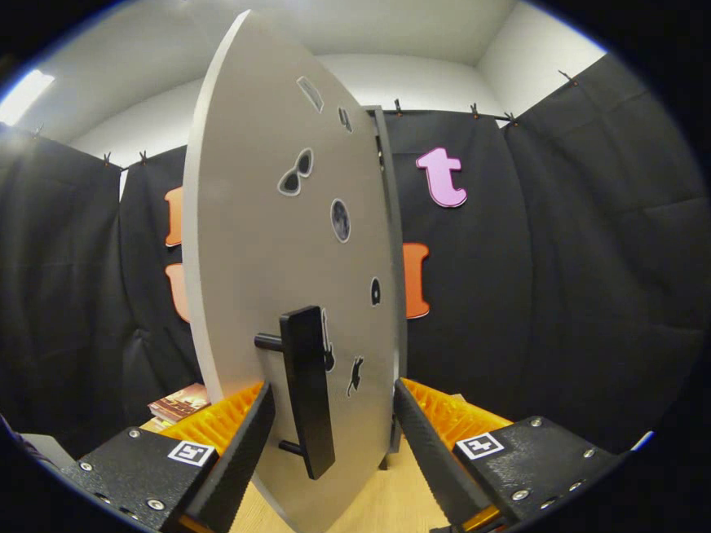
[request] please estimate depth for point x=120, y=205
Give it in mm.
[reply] 895 mm.
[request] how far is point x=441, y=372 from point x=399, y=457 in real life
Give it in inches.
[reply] 17.7 in.
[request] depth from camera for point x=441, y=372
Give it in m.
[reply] 0.925 m.
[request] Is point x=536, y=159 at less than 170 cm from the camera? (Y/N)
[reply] Y.
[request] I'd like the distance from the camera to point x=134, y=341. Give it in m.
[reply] 0.845 m.
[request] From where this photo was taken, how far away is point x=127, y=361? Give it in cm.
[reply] 77.9 cm.
